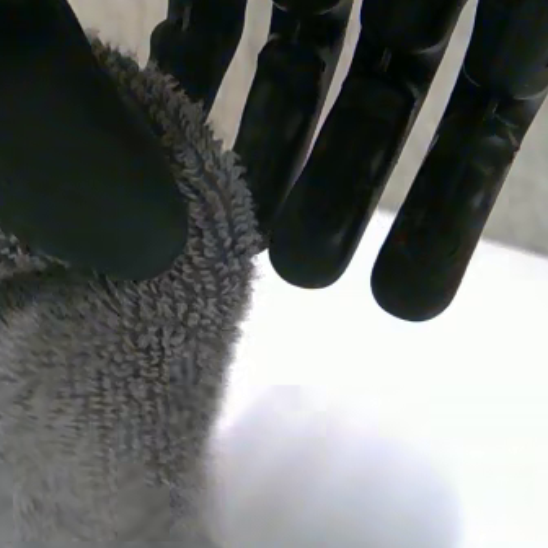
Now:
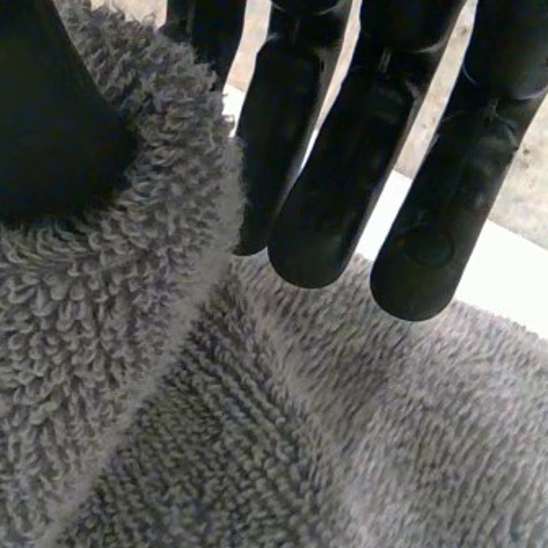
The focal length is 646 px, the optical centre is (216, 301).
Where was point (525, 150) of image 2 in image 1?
hidden
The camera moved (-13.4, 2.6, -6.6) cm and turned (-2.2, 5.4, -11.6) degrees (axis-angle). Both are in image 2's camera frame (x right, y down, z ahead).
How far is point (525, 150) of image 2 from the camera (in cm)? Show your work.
Same point in image 1: hidden, so can't triangulate
Depth by eye ≈ 64.4 cm
